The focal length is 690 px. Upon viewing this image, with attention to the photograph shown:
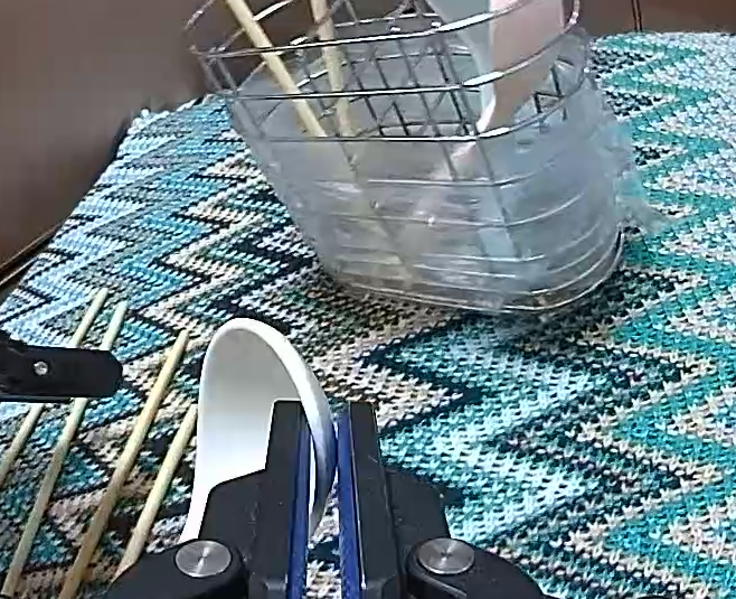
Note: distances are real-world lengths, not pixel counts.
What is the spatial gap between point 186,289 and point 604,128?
0.229 metres

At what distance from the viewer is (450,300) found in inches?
10.87

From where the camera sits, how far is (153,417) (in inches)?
11.79

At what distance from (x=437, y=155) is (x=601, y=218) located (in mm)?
67

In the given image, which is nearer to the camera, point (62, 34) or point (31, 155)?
point (62, 34)

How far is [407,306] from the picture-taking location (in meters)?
0.295

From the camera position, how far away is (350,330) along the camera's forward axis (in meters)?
0.297

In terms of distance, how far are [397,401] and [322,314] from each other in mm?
63

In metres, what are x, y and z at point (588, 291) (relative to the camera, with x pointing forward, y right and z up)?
(0.263, 0.087, 0.002)

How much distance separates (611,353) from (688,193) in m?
0.091

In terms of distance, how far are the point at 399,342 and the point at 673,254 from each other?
0.388ft

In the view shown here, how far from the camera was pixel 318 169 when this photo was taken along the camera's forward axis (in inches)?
9.68

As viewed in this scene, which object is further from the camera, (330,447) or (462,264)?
(462,264)

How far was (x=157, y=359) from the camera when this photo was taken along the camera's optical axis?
327mm

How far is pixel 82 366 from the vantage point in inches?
9.30

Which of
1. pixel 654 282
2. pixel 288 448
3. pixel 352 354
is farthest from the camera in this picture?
pixel 352 354

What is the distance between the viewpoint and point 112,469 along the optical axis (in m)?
0.288

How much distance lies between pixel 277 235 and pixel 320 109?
4.84 inches

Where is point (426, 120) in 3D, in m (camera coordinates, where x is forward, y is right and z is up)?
(0.209, 0.019, 0.055)

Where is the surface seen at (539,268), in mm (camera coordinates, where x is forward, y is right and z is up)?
(242, 62, 11)

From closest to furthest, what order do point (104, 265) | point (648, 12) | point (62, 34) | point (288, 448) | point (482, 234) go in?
point (288, 448) → point (482, 234) → point (104, 265) → point (62, 34) → point (648, 12)

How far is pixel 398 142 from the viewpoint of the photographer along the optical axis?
22.0 centimetres

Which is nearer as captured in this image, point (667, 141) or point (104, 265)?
point (667, 141)
